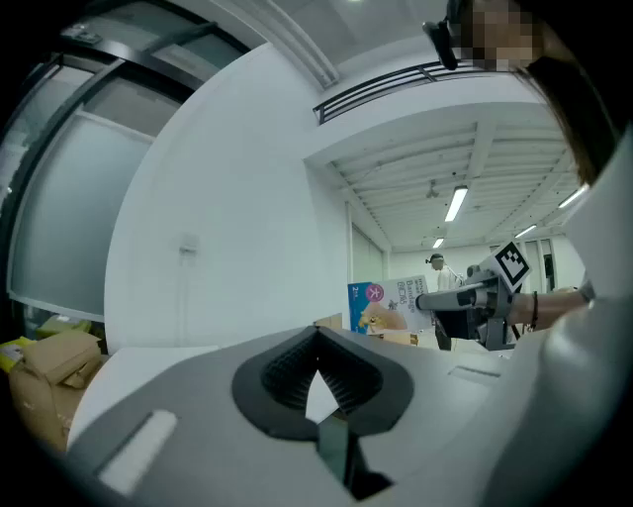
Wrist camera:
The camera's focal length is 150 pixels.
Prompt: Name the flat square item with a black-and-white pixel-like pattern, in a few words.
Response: A fiducial marker tag.

Prompt: Is the camera closer to the spot at pixel (193, 337) than to the spot at pixel (390, 238)?
Response: Yes

Prompt: Tell me how far into the scene the white wall at (227, 198) sits, measured from the camera.
Response: Approx. 0.82 m

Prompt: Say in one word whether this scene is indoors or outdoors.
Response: Indoors

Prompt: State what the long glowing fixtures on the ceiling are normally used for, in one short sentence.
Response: They are used to light up the room.

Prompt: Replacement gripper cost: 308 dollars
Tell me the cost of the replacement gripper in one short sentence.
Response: The replacement gripper costs 308 dollars.

